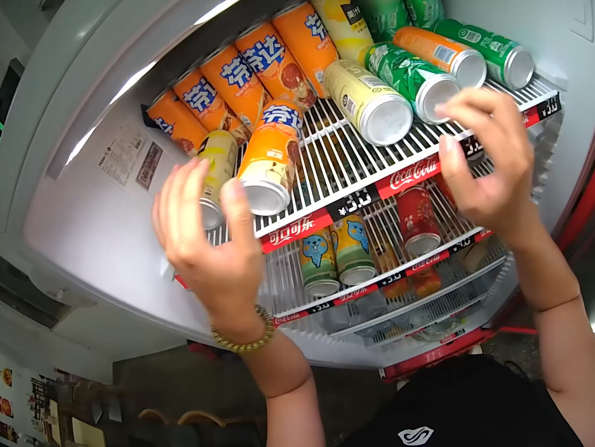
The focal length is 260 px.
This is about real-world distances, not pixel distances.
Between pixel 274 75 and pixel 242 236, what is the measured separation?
227 mm

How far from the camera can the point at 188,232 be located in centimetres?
19.2

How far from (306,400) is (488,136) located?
380 mm

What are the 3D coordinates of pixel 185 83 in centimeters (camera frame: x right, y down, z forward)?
(-15.7, -19.0, 29.9)

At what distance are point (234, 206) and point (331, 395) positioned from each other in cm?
177.8

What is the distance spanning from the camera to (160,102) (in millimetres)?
312

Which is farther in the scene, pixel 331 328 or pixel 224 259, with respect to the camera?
pixel 331 328

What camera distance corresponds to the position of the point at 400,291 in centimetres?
57.9

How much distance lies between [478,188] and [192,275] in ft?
0.792

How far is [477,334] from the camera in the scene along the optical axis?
0.942 m

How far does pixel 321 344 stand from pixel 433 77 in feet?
1.963

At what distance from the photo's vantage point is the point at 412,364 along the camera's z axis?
99.4 centimetres

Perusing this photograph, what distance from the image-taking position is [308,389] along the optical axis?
13.26 inches

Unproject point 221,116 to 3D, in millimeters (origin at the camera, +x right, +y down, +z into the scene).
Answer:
(-113, -154, 349)

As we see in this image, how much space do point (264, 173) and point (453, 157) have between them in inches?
6.35

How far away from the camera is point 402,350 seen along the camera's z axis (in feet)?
3.458

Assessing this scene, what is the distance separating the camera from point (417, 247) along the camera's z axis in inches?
14.33

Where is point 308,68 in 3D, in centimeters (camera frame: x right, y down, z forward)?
(1.3, -20.8, 30.8)

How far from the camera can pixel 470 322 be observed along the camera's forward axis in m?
0.956

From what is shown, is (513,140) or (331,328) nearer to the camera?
(513,140)
